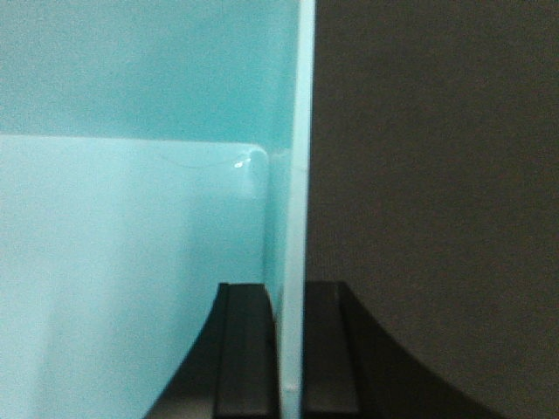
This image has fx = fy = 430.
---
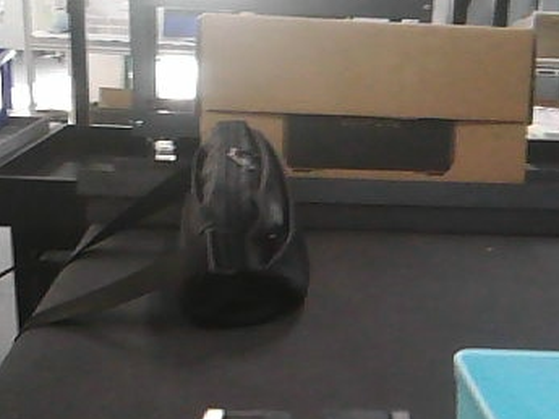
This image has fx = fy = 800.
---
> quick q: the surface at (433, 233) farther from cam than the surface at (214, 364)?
Yes.
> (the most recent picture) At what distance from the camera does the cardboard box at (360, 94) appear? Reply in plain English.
The cardboard box at (360, 94) appears at a camera distance of 106.4 cm.
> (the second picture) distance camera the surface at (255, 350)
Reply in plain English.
The image puts the surface at (255, 350) at a depth of 75.7 cm.
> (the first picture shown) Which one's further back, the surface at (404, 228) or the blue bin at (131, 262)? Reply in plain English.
As for the surface at (404, 228) and the blue bin at (131, 262), the farther away is the surface at (404, 228).
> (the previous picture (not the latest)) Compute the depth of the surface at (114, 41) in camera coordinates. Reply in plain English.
From where the picture was taken, the surface at (114, 41) is about 18.1 cm away.
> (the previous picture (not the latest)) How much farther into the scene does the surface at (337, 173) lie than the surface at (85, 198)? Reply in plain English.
Measured from the camera, the surface at (337, 173) sits behind the surface at (85, 198) by 17.8 cm.
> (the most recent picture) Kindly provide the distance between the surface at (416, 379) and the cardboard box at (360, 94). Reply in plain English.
The distance separating the surface at (416, 379) and the cardboard box at (360, 94) is roughly 49.3 cm.
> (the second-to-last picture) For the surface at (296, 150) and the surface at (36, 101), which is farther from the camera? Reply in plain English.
Depth comparison of the surface at (296, 150) and the surface at (36, 101): the farther is the surface at (36, 101).
